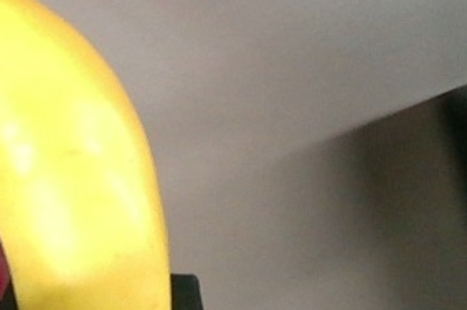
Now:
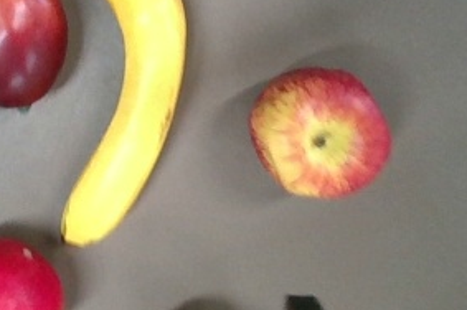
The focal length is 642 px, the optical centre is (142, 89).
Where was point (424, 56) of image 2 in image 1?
hidden
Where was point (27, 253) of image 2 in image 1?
out of view
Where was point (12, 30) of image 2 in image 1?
out of view
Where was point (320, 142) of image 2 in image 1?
out of view
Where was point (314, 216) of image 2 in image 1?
out of view
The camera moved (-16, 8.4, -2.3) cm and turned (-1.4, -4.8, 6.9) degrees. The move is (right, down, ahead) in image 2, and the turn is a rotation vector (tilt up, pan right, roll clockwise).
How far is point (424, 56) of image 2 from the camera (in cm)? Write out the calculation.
In image 1: hidden, so can't triangulate
Depth by eye: about 37.4 cm
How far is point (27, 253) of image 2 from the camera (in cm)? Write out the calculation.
In image 1: out of view, so can't triangulate
Depth by eye: about 38.1 cm
